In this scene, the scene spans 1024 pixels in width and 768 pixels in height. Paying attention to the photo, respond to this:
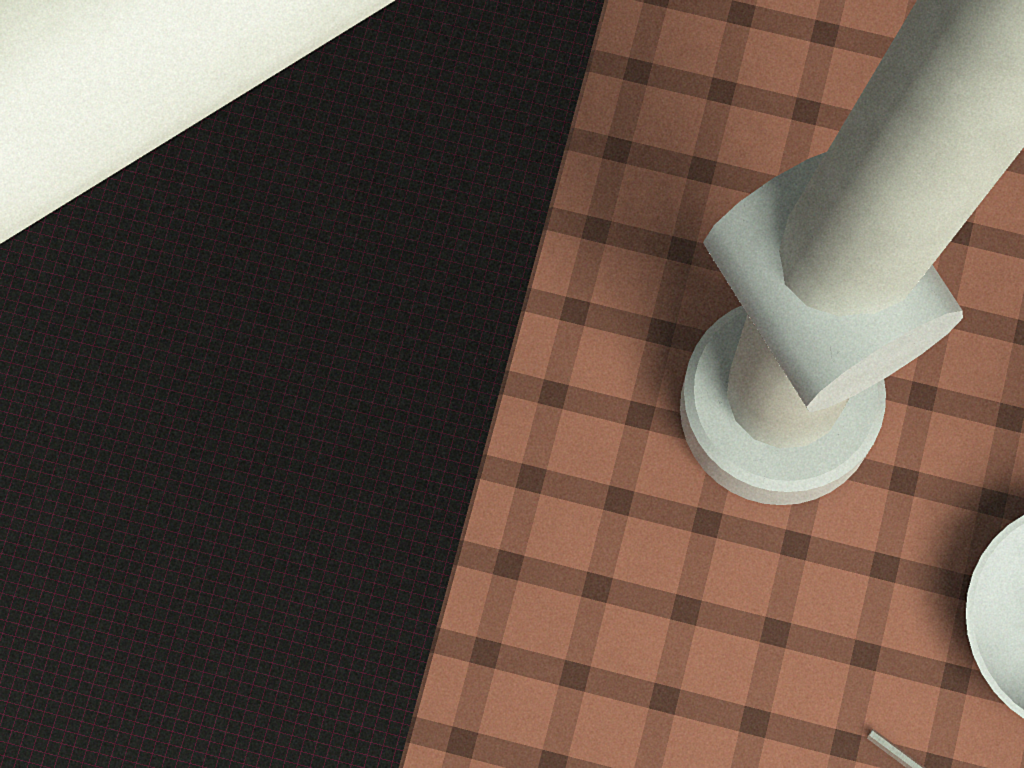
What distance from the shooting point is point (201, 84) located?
1.150 ft

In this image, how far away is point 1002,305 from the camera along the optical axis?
104.7 centimetres

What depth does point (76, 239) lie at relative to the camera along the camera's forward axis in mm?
2007

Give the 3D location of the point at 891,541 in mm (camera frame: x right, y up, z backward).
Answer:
(167, -69, -1020)

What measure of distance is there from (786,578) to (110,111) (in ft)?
2.31

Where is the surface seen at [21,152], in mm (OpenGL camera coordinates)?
(-73, 34, -344)

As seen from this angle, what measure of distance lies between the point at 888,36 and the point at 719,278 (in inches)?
5.64

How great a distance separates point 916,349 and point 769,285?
66mm

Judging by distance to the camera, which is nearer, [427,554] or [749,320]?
[749,320]

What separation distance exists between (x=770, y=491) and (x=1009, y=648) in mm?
124

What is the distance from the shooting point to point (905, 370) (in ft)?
3.41

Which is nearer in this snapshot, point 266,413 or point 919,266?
point 919,266

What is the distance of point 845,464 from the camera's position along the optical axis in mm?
994

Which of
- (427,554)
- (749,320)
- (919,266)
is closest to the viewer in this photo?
(919,266)

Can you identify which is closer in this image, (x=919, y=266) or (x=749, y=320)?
(x=919, y=266)

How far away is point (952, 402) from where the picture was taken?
1036 mm

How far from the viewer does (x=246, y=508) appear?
1.94 m

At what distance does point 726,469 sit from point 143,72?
0.67 meters

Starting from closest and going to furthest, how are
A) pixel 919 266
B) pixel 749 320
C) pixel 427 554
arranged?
pixel 919 266, pixel 749 320, pixel 427 554

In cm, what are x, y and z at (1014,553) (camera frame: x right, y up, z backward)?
(21.7, -7.3, -100.3)

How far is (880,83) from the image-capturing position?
27.53 inches

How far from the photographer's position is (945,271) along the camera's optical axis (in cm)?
105.2

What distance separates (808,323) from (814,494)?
204mm
